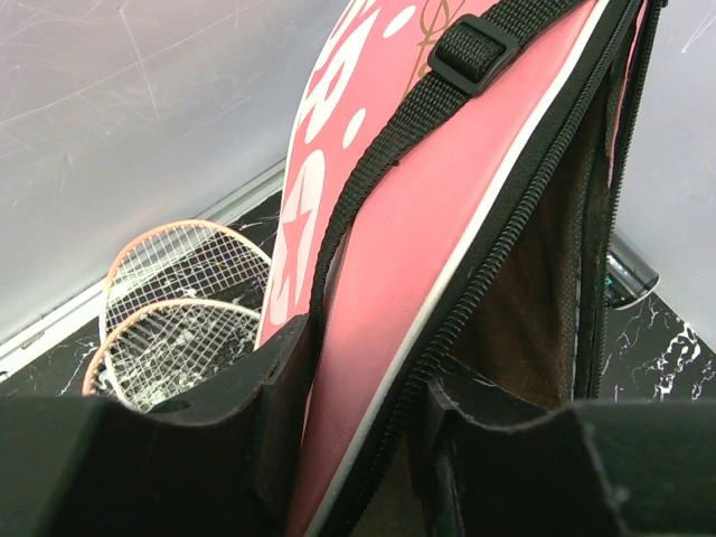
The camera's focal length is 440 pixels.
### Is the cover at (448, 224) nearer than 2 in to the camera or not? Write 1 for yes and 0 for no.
0

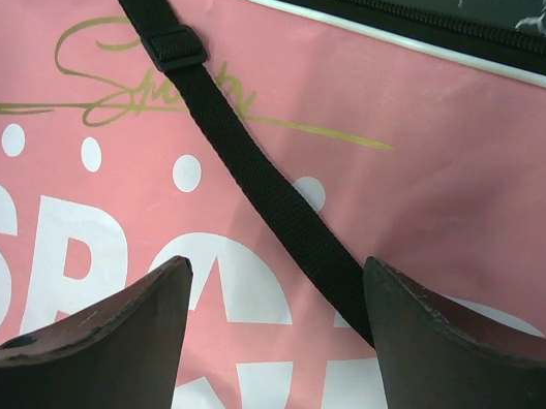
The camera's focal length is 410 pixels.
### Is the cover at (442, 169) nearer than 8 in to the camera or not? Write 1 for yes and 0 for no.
1

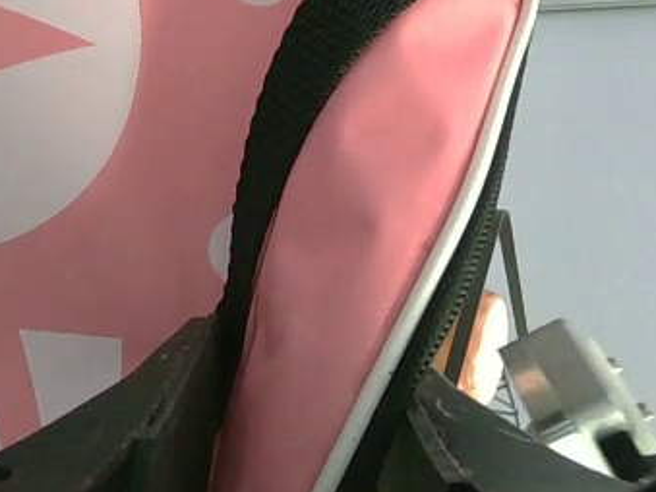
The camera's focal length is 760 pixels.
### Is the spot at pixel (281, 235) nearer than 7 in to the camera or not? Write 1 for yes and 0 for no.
1

